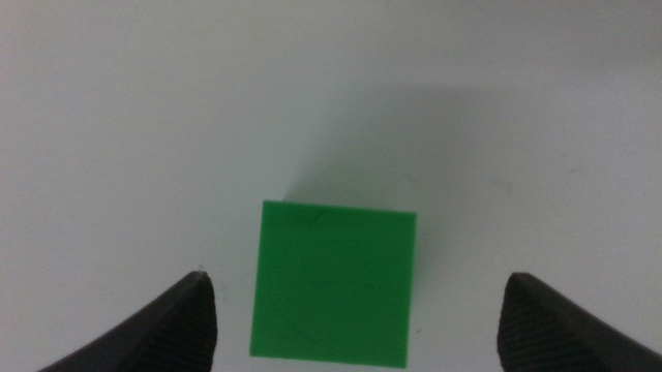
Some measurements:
The fingertips would draw level with the green cube @ (336, 249) after a forward move of 30 mm.
To aim the arm at the green cube @ (336, 249), jog it 4 mm to the left and 3 mm up.
